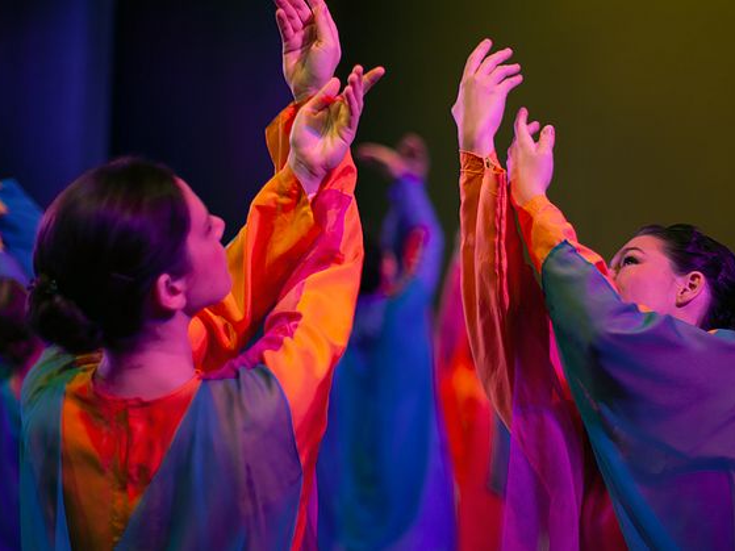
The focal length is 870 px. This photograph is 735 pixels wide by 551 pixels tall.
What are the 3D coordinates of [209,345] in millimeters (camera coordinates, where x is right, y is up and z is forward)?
(-248, -110, 1371)

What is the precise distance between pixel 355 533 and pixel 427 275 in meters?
0.97

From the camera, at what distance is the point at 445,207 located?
14.5ft

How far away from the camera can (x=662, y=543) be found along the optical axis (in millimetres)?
1216

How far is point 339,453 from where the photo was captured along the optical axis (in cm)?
319

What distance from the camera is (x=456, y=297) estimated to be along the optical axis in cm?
330

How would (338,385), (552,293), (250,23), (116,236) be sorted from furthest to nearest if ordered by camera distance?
(250,23)
(338,385)
(552,293)
(116,236)

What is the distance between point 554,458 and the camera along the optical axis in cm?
130

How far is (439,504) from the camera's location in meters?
3.10

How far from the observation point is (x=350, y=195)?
1.34 meters

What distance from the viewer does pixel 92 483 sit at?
108 centimetres

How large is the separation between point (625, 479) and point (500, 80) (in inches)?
24.7

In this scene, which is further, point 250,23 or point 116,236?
point 250,23

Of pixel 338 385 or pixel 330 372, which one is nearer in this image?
pixel 330 372

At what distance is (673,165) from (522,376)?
2.48m

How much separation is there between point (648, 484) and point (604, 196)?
2.64 metres

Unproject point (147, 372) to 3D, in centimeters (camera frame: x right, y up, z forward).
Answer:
(-27, -12, 107)

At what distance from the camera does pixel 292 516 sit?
1.09 metres

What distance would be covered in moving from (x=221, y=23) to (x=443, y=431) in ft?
7.74

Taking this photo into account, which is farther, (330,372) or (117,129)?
(117,129)

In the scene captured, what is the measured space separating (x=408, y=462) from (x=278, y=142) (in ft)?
6.13

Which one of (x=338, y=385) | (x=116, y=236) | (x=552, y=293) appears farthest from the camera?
(x=338, y=385)

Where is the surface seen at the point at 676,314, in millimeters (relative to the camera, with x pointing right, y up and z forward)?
(498, -64, 1384)
